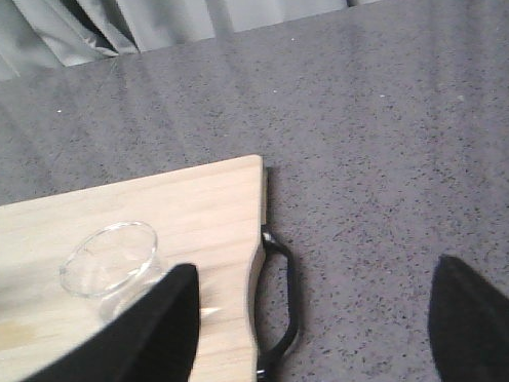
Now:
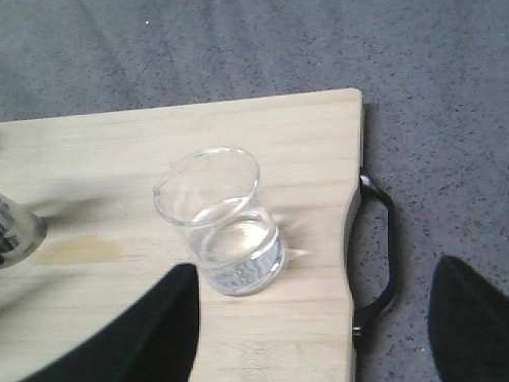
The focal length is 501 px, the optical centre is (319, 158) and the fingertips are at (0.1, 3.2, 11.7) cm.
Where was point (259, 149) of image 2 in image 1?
[168, 220]
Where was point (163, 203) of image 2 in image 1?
[70, 281]
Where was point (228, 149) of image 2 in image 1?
[127, 223]
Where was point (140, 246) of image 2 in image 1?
[56, 326]
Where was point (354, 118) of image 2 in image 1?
[255, 182]
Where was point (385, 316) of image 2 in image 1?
[288, 357]
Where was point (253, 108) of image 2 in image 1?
[162, 182]
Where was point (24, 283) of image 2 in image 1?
out of view
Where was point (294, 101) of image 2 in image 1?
[199, 172]
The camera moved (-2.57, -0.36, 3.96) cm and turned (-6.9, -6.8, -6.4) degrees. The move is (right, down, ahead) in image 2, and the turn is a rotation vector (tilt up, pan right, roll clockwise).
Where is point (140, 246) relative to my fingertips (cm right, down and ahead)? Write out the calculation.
Same point in image 1: (56, 326)
Lens distortion: small, but there's too little parallax to triangulate reliably
Estimated depth ≈ 28.9 cm
Right of the camera = (x - centre x) · depth / focal length = (140 - 319) · 28.9 / 501 = -10.3 cm
Down from the camera = (y - centre y) · depth / focal length = (246 - 158) · 28.9 / 501 = 5.1 cm
Offset = (right, down, depth) - fingertips = (-10.3, 5.1, 28.9) - (0.1, 3.2, 11.7) = (-10.4, 1.9, 17.2) cm
Would the fingertips close on that exact spot? no
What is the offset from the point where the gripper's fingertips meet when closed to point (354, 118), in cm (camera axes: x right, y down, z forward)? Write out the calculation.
Same point in image 1: (255, 182)
Lens distortion: small
Corrected for the turn = (255, 182) rotated by (6.9, 6.8, 6.4) degrees = (316, 118)
Shift in x = 316 - 354 = -38 px
Pixels from centre = 316 - 319 = -3 px
Depth = (focal length · move right - pixels from centre · move ahead) / shift = (501 · (-2.57) - (-3) · 3.96) / (-38) = (-1287.57 - (-11.88)) / (-38) = -1275.69 / (-38) = 33.6 cm
Right of the camera = (x - centre x) · depth / focal length = (354 - 319) · 33.6 / 501 = 2.3 cm
Down from the camera = (y - centre y) · depth / focal length = (118 - 158) · 33.6 / 501 = -2.7 cm
Offset = (right, down, depth) - fingertips = (2.3, -2.7, 33.6) - (0.1, 3.2, 11.7) = (2.2, -5.9, 21.9) cm
Would the fingertips close on that exact spot? no
